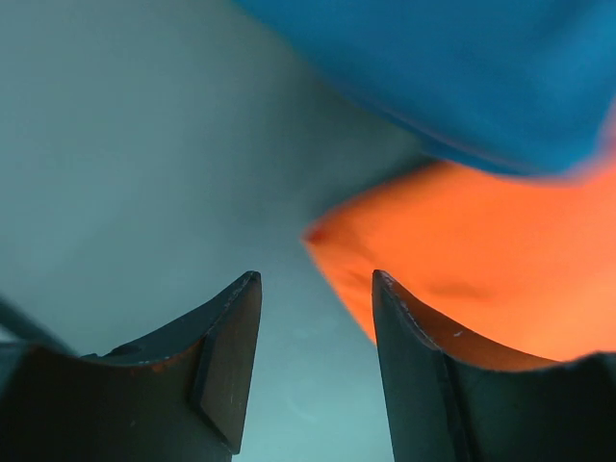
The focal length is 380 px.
Q: Is the pixel column number of the pinched orange cloth at pixel <512, 257> lower than that of the image's centre column? Format: JSON
A: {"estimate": "no"}
Q: If the pinched orange cloth at pixel <512, 257> swapped spots with whatever lies at the centre of the frame, would the centre item head right or left? Format: JSON
A: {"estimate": "right"}
